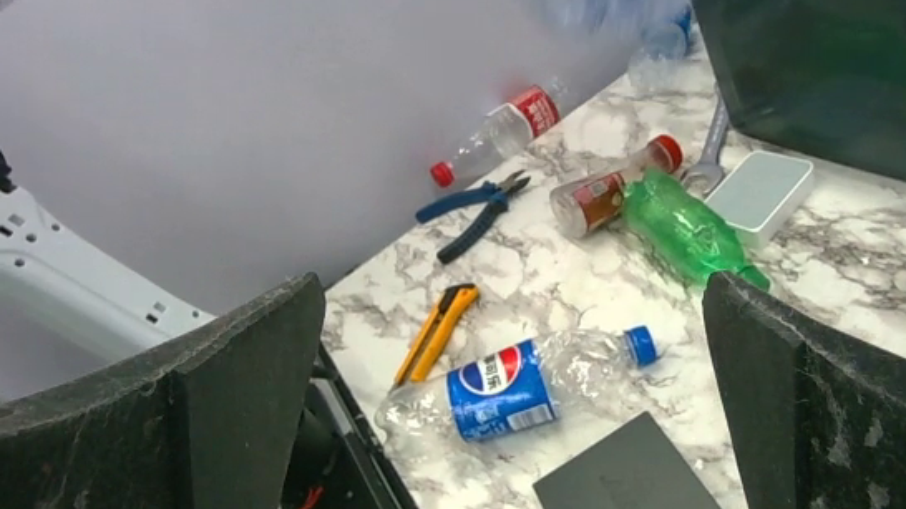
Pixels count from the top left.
Compared with the right side of the image, does the left side show more or less of the green bottle at x=684, y=231? Answer in JSON.
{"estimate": "less"}
Which would survive longer if the image were gradually cropped from the right: the green bottle at x=684, y=231 or the blue-labelled bottle at x=521, y=388? Answer in JSON.
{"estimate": "the blue-labelled bottle"}
Rotate this image 180 degrees: would the blue-labelled bottle at x=521, y=388 then appear lower than the green bottle at x=684, y=231? Answer in JSON.
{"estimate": "no"}
